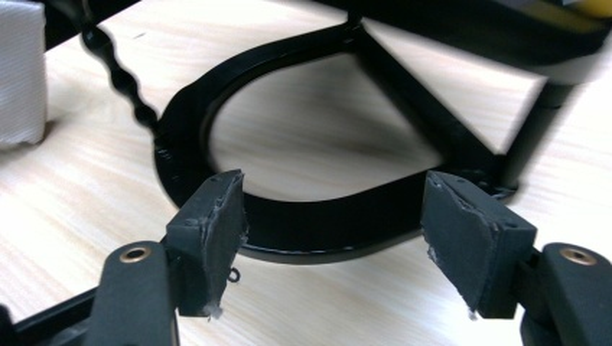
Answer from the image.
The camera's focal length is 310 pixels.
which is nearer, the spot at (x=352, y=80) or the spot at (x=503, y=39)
the spot at (x=503, y=39)
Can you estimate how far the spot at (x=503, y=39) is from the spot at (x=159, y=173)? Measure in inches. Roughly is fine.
approx. 9in
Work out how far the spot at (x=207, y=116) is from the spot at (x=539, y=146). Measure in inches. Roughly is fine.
approx. 10in
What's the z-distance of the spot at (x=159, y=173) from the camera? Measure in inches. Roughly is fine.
approx. 9in
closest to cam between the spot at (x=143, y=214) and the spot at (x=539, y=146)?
the spot at (x=539, y=146)
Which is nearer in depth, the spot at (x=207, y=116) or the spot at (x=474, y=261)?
the spot at (x=474, y=261)
